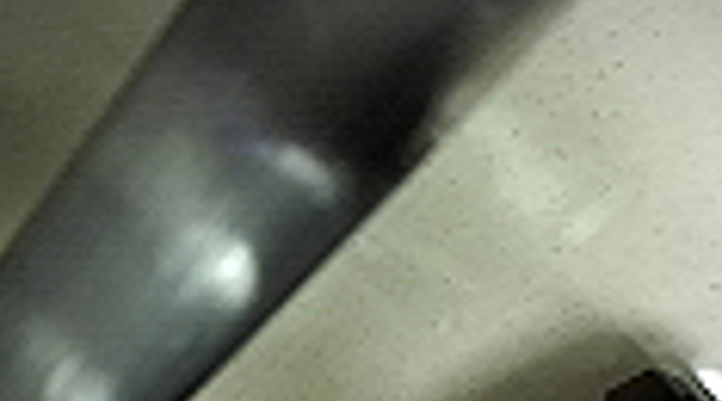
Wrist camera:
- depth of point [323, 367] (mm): 735
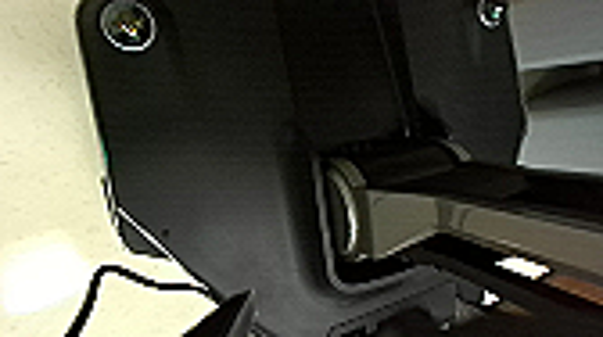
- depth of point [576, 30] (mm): 740
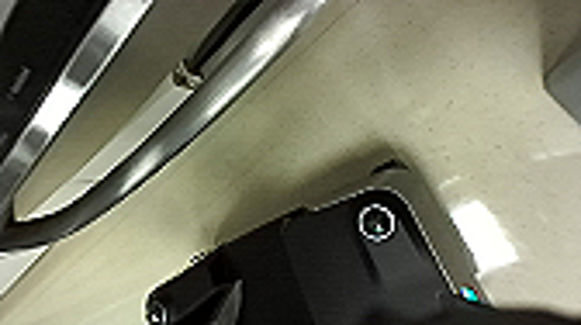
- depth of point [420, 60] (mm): 727
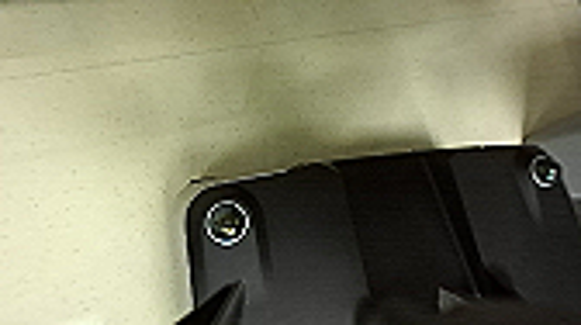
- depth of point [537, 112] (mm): 990
